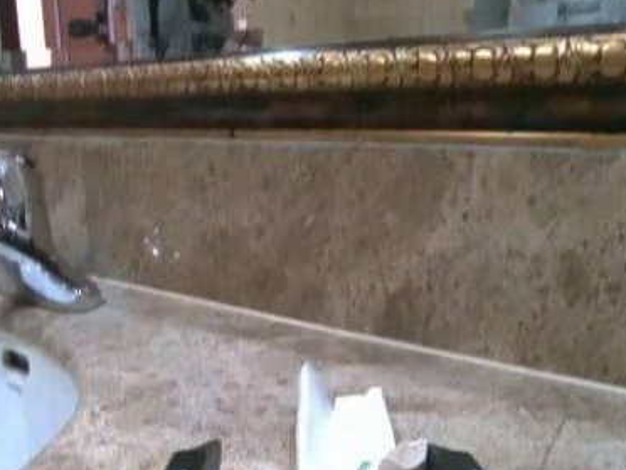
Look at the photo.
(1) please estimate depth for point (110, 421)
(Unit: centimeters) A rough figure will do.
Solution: approx. 35 cm
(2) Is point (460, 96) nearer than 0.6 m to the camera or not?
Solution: yes
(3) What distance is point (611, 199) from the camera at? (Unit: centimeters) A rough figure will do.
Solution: approx. 37 cm
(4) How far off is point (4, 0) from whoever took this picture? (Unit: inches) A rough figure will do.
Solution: approx. 65 in
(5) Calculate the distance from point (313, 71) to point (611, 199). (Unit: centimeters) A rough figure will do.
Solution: approx. 23 cm
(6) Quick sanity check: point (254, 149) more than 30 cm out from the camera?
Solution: yes
